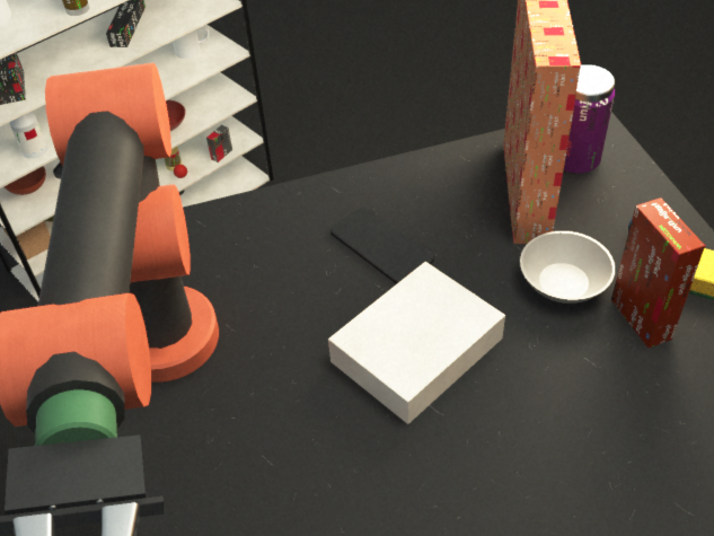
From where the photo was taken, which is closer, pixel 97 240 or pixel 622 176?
pixel 97 240

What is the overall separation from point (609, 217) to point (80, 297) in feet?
2.56

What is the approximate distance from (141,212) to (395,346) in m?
0.34

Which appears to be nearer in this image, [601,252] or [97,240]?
[97,240]

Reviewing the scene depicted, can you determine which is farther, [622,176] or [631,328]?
[622,176]

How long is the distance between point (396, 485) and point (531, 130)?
461 millimetres

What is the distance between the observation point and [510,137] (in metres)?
1.28

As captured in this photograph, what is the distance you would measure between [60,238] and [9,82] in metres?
1.30

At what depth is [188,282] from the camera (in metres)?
1.21

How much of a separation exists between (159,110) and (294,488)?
0.45 meters

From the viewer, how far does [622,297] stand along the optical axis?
112.6cm

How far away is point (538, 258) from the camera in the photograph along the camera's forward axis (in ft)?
3.92

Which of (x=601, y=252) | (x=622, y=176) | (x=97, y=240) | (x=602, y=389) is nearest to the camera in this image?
(x=97, y=240)

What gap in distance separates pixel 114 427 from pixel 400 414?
1.337ft

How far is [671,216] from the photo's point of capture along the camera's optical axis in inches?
39.97

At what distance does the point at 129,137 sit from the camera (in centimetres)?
93.0

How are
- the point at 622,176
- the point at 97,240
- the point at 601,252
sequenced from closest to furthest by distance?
the point at 97,240 → the point at 601,252 → the point at 622,176

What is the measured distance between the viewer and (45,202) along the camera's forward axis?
2225mm

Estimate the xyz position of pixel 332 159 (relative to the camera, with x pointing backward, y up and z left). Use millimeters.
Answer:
(-2757, 341, 78)

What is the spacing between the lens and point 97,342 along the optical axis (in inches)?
29.55

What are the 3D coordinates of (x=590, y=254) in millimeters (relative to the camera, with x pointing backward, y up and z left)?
(-1186, 18, -317)

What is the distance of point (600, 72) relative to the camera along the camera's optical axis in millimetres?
1250

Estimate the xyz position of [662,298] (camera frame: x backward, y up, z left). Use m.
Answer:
(-1.034, -0.036, -0.362)
